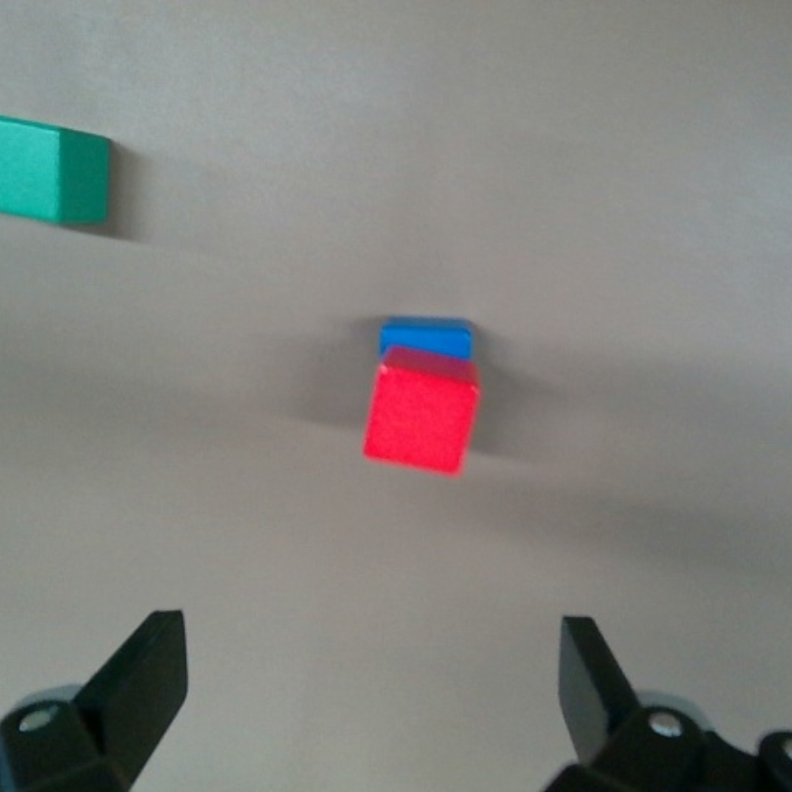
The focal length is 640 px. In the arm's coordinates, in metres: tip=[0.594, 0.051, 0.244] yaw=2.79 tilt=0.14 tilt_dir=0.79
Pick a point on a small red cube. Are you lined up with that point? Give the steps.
Small red cube: at (426, 391)
Where the gripper would land: (413, 448)
Gap right in the image ~ 0.007 m
Gap up in the image ~ 0.028 m
Image right, in the arm's axes = (cos(yaw), sin(yaw)) = (cos(2.79), sin(2.79)) = (-0.939, 0.344)
Image up, in the arm's axes = (-sin(yaw), cos(yaw)) = (-0.344, -0.939)
Move = gap right * image right + gap up * image up = 0.007 * (-0.939, 0.344) + 0.028 * (-0.344, -0.939) = (-0.016, -0.024) m
Goal = tip + move = (0.594, 0.051) + (-0.016, -0.024) = (0.578, 0.027) m
Length of the move = sqrt((-0.016)**2 + (-0.024)**2) = 0.029 m
Lined up (within 0.02 m)? 0.029 >= 0.02, so no
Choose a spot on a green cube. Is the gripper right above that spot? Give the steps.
Green cube: at (38, 172)
Where the gripper would land: (413, 448)
Gap right in the image ~ -0.197 m
Gap up in the image ~ 0.136 m
Image right, in the arm's axes = (cos(yaw), sin(yaw)) = (cos(2.79), sin(2.79)) = (-0.939, 0.344)
Image up, in the arm's axes = (-sin(yaw), cos(yaw)) = (-0.344, -0.939)
Move = gap right * image right + gap up * image up = -0.197 * (-0.939, 0.344) + 0.136 * (-0.344, -0.939) = (0.138, -0.195) m
Goal = tip + move = (0.594, 0.051) + (0.138, -0.195) = (0.732, -0.144) m
Length of the move = sqrt(0.138**2 + (-0.195)**2) = 0.239 m
Lined up (within 0.02 m)? 0.239 >= 0.02, so no
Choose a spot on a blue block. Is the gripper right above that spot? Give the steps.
Blue block: at (444, 337)
Where the gripper would land: (413, 448)
Gap right in the image ~ 0.014 m
Gap up in the image ~ 0.046 m
Image right, in the arm's axes = (cos(yaw), sin(yaw)) = (cos(2.79), sin(2.79)) = (-0.939, 0.344)
Image up, in the arm's axes = (-sin(yaw), cos(yaw)) = (-0.344, -0.939)
Move = gap right * image right + gap up * image up = 0.014 * (-0.939, 0.344) + 0.046 * (-0.344, -0.939) = (-0.029, -0.038) m
Goal = tip + move = (0.594, 0.051) + (-0.029, -0.038) = (0.565, 0.013) m
Length of the move = sqrt((-0.029)**2 + (-0.038)**2) = 0.048 m
Lined up (within 0.02 m)? 0.048 >= 0.02, so no
